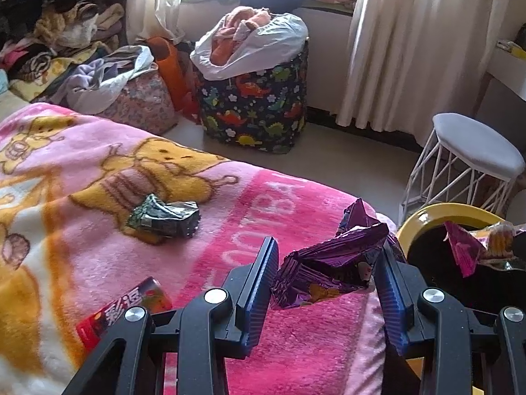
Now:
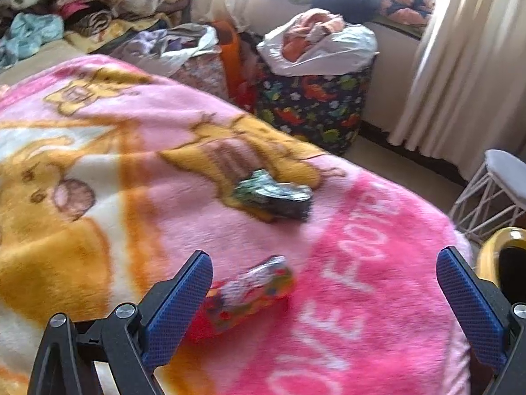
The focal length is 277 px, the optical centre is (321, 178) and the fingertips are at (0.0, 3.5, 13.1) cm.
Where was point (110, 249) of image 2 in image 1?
[39, 288]
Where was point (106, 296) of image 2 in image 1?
[38, 326]
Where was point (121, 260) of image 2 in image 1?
[47, 296]
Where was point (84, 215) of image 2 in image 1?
[22, 263]
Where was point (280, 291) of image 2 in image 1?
[153, 310]
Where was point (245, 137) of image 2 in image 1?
[141, 164]
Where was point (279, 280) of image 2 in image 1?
[151, 300]
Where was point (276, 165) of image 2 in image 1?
[167, 186]
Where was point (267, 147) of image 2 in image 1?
[160, 169]
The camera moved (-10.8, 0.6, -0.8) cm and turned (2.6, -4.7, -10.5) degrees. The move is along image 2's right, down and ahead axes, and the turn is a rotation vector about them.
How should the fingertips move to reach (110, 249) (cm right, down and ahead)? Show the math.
Match in image 1: (39, 288)
Lens distortion: too large to triangulate
Depth by eye ≈ 16.9 cm
Right of the camera ≈ -16.9 cm
Down from the camera ≈ 5.7 cm
Offset = (right, down, depth) - fingertips = (-16.9, 5.7, 16.9) - (0.0, 3.5, 13.1) = (-16.9, 2.2, 3.8) cm
Between the fingers? no
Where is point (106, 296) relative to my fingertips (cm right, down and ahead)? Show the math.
Match in image 1: (38, 326)
Lens distortion: too large to triangulate
Depth by eye ≈ 13.8 cm
Right of the camera ≈ -15.1 cm
Down from the camera ≈ 8.3 cm
Offset = (right, down, depth) - fingertips = (-15.1, 8.3, 13.8) - (0.0, 3.5, 13.1) = (-15.1, 4.8, 0.7) cm
Between the fingers? no
